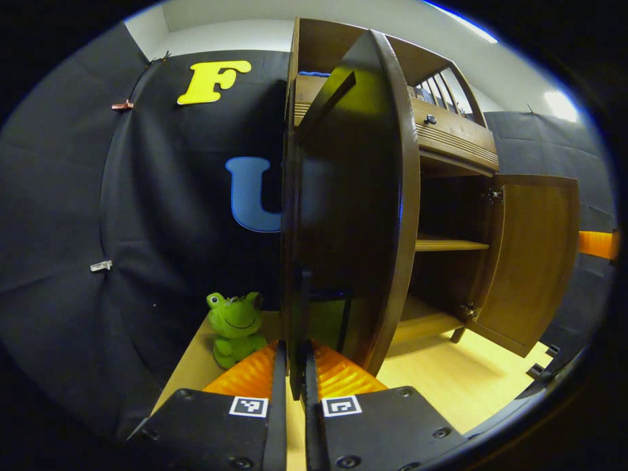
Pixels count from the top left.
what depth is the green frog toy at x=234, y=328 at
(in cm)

44.6cm

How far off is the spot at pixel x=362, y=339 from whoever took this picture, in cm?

12.0cm

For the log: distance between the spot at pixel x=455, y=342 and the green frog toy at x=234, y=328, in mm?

719mm

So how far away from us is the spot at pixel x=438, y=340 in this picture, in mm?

584mm

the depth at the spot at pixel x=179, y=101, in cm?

57.2cm

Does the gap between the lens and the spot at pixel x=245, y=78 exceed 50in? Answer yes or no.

no

